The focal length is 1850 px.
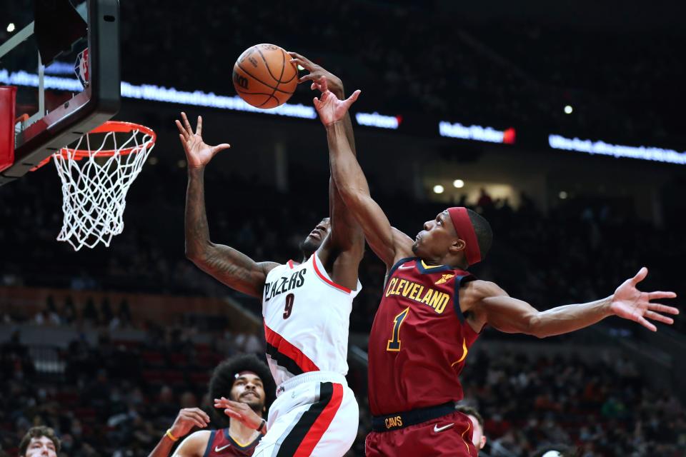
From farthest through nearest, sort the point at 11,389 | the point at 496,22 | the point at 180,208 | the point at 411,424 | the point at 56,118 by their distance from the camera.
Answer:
the point at 496,22 > the point at 180,208 > the point at 11,389 > the point at 56,118 > the point at 411,424

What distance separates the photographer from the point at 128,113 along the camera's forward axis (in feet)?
132

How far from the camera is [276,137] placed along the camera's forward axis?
4550 centimetres

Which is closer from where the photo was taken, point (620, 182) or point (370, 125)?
point (370, 125)

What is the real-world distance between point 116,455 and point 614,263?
2713cm

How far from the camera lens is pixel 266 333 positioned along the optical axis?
371 inches

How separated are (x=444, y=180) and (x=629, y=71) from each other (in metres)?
7.50

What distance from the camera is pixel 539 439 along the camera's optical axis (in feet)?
99.3

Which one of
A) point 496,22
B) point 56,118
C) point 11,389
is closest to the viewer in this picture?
point 56,118

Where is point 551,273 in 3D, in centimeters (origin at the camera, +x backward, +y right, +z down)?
(-4480, 503, 110)

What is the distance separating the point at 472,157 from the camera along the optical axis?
160ft

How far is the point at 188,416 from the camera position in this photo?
10.6 m

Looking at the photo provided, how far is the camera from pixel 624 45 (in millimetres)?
58267

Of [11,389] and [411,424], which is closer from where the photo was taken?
[411,424]

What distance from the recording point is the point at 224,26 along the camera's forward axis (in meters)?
45.6

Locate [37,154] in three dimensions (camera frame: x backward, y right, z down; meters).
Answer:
(-10.32, -1.70, -0.41)

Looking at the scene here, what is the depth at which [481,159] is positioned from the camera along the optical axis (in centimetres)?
5100

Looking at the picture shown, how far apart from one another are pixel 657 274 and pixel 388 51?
955cm

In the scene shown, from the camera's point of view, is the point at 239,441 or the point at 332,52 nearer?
the point at 239,441

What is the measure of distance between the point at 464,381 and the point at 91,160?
2096 centimetres

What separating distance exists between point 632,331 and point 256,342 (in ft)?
46.2

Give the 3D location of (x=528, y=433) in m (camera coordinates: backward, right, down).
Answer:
(-30.44, 3.04, 3.37)

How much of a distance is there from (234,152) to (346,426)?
127 feet
